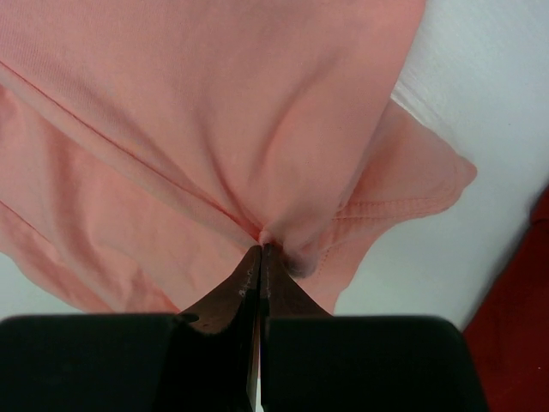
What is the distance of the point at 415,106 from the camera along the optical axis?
15.5 centimetres

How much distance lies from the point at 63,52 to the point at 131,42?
0.031 meters

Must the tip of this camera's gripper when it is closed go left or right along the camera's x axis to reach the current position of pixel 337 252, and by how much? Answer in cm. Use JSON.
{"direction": "right", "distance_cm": 3.8}

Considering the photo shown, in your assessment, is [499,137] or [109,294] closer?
[499,137]

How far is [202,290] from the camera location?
18.8 cm

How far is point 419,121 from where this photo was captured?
6.19 inches

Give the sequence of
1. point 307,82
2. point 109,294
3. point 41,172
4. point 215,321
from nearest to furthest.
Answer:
point 215,321, point 307,82, point 41,172, point 109,294

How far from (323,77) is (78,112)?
11.3cm

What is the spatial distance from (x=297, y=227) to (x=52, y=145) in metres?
0.127

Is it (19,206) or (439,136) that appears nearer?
(439,136)

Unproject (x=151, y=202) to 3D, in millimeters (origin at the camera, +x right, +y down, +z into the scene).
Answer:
(-65, -3, 177)

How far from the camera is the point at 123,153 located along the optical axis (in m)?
0.161

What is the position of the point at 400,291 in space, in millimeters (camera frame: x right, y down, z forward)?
(73, 49, 200)

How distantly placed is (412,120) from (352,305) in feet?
0.376

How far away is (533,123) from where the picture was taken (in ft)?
0.501

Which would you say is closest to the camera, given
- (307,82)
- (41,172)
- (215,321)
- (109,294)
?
(215,321)

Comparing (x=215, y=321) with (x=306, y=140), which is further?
(x=306, y=140)

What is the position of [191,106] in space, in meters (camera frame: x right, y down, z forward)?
(-0.038, -0.046, 0.152)

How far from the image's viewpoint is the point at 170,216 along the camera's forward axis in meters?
0.179

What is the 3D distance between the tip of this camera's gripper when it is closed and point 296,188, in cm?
3.2

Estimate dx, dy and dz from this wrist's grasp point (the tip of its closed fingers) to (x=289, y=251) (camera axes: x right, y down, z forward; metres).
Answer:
(0.011, 0.000, 0.005)

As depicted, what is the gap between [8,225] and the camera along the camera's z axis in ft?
0.613

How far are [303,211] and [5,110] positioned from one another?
0.509 feet

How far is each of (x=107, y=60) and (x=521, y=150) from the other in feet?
0.637

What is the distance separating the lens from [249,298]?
89 millimetres

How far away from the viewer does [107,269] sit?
18.6 cm

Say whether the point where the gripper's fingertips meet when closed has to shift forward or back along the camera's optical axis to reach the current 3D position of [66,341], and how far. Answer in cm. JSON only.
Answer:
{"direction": "back", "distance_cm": 11.7}
